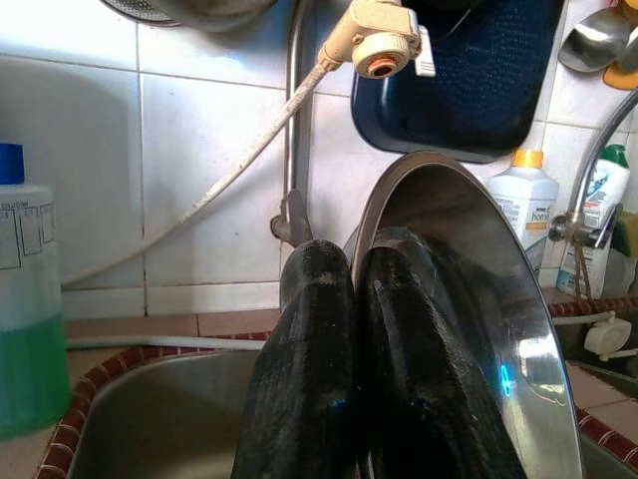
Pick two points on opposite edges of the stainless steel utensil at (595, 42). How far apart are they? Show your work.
Actual span ≈ 7.8 cm
Edge pixels: (574, 28), (618, 57)
Apparent span = sqrt((618 - 574)^2 + (57 - 28)^2) = 53 px
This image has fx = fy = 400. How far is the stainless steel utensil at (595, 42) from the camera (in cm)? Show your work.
Depth = focal length * actual span / apparent span = 400 * 7.8 / 53 = 58.9 cm
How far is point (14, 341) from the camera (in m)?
0.26
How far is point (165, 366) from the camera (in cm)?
39.6
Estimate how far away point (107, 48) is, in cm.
40.1
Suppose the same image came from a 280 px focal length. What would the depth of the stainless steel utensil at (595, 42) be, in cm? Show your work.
Depth = focal length * actual span / apparent span = 280 * 7.8 / 53 = 41.2 cm
